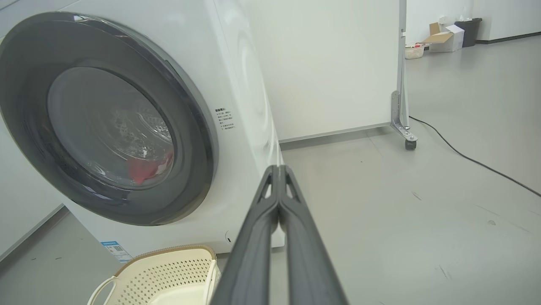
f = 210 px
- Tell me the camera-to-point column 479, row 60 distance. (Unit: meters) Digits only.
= 1.650
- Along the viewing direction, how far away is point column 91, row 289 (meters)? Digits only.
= 0.621
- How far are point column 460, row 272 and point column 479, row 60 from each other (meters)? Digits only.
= 2.066
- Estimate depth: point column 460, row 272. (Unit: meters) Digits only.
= 0.441
